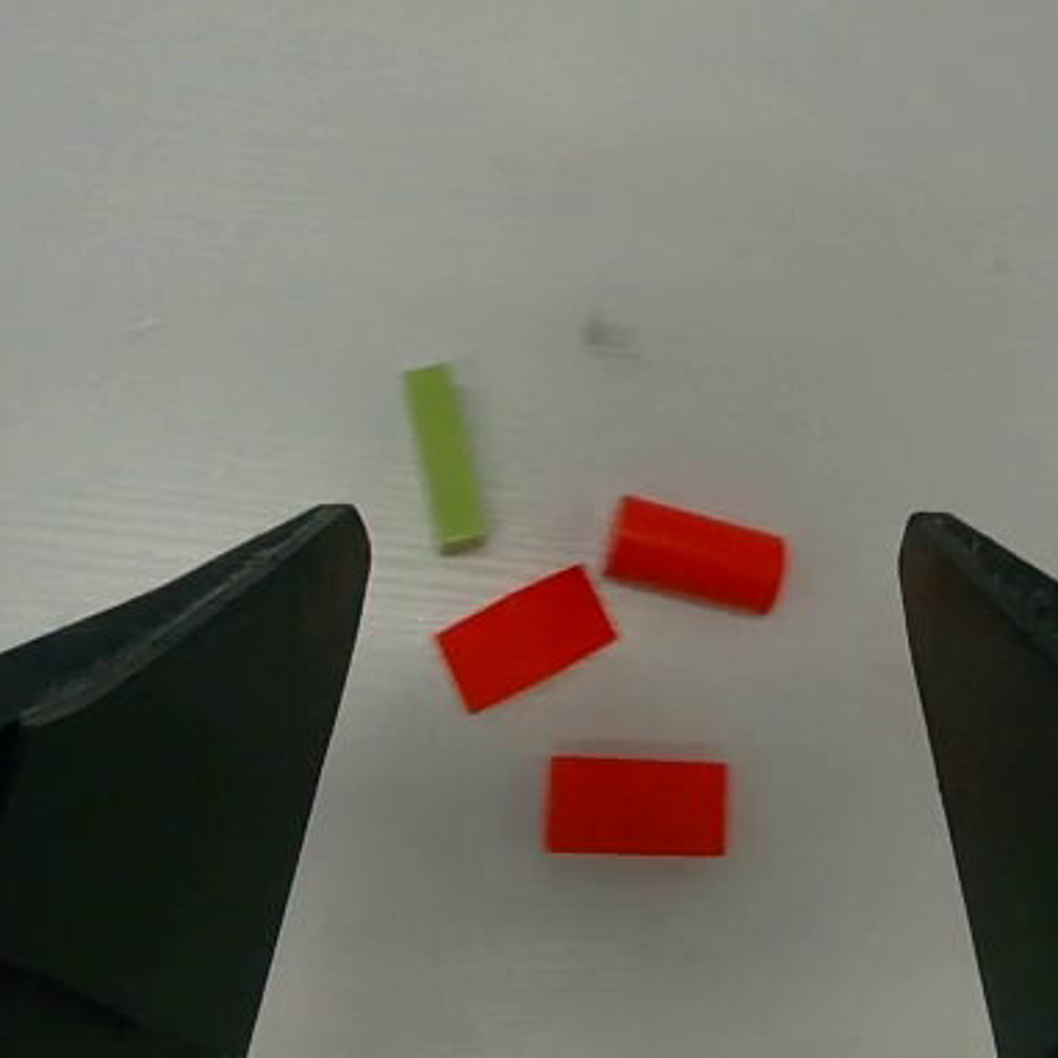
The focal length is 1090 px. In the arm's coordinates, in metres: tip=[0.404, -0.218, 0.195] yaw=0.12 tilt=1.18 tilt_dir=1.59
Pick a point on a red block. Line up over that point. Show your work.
Red block: at (552, 621)
Spot straight below the gripper: (516, 627)
Offset right in the picture ≈ 0.010 m
Offset up in the picture ≈ 0.002 m
Picture right, in the arm's axes = (cos(yaw), sin(yaw)) = (cos(0.12), sin(0.12)) = (0.993, 0.120)
Picture up, in the arm's axes = (-sin(yaw), cos(yaw)) = (-0.120, 0.993)
Move = offset right × picture right + offset up × picture up = 0.010 × (0.993, 0.120) + 0.002 × (-0.120, 0.993) = (0.010, 0.003) m
New position = tip + move = (0.404, -0.218) + (0.010, 0.003) = (0.414, -0.215) m
Length of the move = √(0.010² + 0.003²) = 0.010 m
Lined up before the move (within 0.02 m)? 0.010 < 0.02, so yes
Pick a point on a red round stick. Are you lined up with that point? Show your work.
Red round stick: at (679, 552)
Spot straight below the gripper: (516, 627)
Offset right in the picture ≈ 0.045 m
Offset up in the picture ≈ 0.022 m
Picture right, in the arm's axes = (cos(yaw), sin(yaw)) = (cos(0.12), sin(0.12)) = (0.993, 0.120)
Picture up, in the arm's axes = (-sin(yaw), cos(yaw)) = (-0.120, 0.993)
Move = offset right × picture right + offset up × picture up = 0.045 × (0.993, 0.120) + 0.022 × (-0.120, 0.993) = (0.042, 0.027) m
New position = tip + move = (0.404, -0.218) + (0.042, 0.027) = (0.446, -0.191) m
Length of the move = √(0.042² + 0.027²) = 0.050 m
Lined up (within 0.02 m)? 0.050 ≥ 0.02, so no
